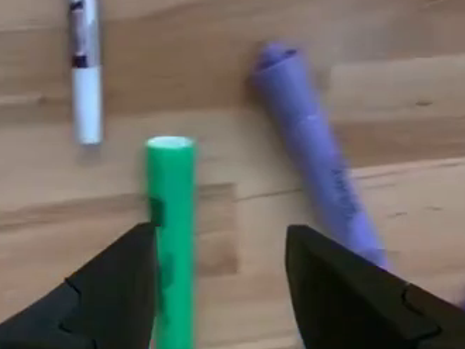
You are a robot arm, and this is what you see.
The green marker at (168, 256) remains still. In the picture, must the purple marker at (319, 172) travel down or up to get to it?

down

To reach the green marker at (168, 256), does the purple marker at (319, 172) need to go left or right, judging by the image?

left

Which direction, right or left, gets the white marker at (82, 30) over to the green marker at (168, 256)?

right

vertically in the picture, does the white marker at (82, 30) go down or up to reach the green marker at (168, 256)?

down

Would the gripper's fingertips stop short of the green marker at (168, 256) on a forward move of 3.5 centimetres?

yep

